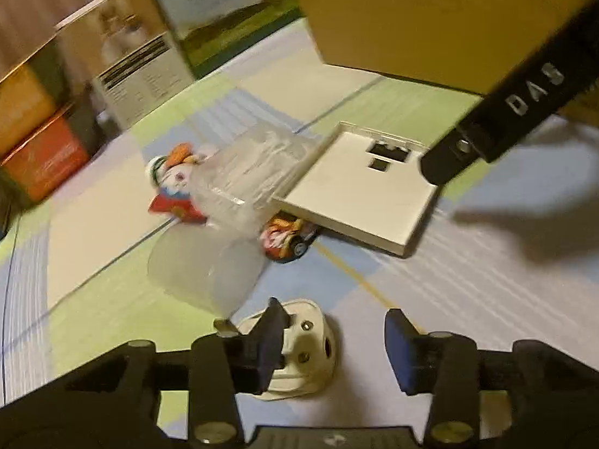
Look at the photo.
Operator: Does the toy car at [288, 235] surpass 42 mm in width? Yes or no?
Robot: No
